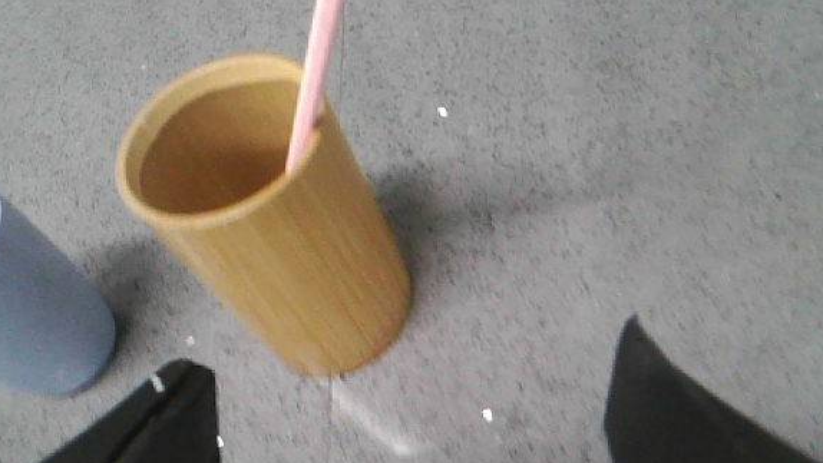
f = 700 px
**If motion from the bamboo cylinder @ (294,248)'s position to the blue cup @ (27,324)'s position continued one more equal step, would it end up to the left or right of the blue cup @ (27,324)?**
left

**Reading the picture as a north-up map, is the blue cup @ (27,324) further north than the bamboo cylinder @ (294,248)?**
no

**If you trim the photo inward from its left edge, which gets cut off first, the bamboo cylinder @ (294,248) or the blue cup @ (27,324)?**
the blue cup

